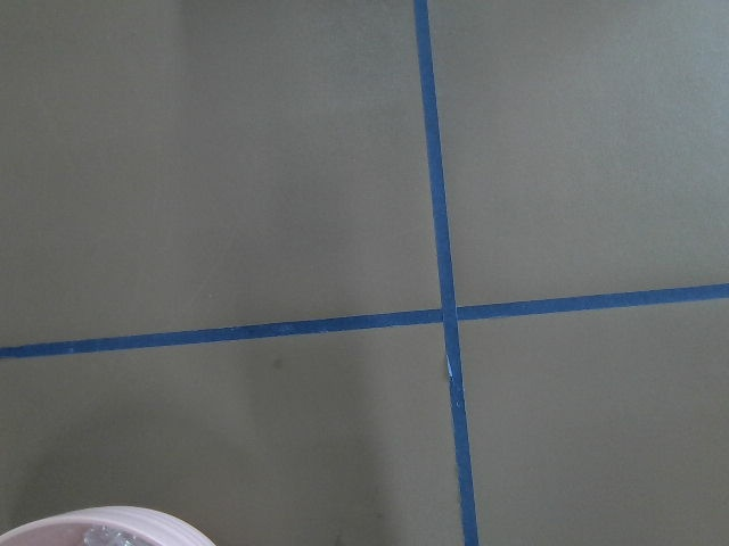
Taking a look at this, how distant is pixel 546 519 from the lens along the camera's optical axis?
0.368 metres

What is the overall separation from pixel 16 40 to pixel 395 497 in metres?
0.469

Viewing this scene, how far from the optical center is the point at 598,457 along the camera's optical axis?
368 mm

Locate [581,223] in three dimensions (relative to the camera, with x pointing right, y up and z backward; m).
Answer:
(0.156, 0.035, -0.380)

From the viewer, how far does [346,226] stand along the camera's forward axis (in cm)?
39.4

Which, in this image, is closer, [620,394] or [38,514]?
[620,394]

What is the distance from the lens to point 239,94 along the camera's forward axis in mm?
408

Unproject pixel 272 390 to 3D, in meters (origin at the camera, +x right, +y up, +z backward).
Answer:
(-0.069, -0.089, -0.390)

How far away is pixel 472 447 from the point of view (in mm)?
376

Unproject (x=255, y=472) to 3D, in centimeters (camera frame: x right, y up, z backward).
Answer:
(-8.1, -14.8, -38.7)

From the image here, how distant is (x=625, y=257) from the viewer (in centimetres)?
37.6

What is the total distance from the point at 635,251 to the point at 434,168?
0.155 meters

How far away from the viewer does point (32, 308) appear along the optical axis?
0.410 m

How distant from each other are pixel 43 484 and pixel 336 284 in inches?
10.64

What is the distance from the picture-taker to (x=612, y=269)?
376mm

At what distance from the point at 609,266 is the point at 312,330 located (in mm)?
220

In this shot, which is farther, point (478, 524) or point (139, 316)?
point (139, 316)

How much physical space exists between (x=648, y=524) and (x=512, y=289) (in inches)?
7.34

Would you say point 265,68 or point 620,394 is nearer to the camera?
point 620,394

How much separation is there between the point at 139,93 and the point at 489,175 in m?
0.279

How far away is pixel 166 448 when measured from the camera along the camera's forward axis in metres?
0.394
